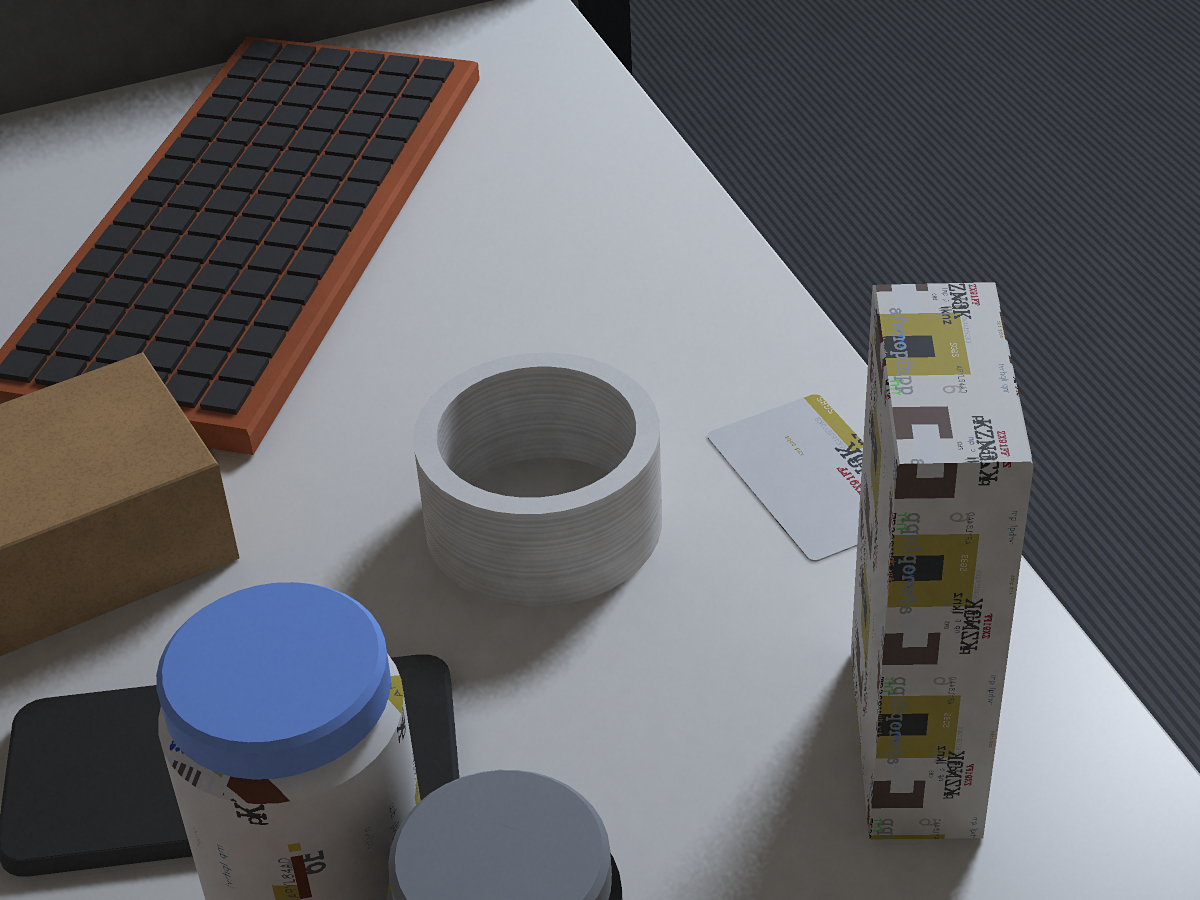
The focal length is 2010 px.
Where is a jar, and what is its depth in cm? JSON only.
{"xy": [286, 744], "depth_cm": 53.6}
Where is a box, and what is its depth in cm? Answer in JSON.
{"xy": [936, 556], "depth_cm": 58.3}
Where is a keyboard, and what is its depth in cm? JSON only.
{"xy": [246, 231], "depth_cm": 92.3}
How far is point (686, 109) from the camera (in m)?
2.53
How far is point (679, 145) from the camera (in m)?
0.99
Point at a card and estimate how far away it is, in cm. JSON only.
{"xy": [800, 471], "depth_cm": 80.9}
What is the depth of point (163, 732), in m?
0.56
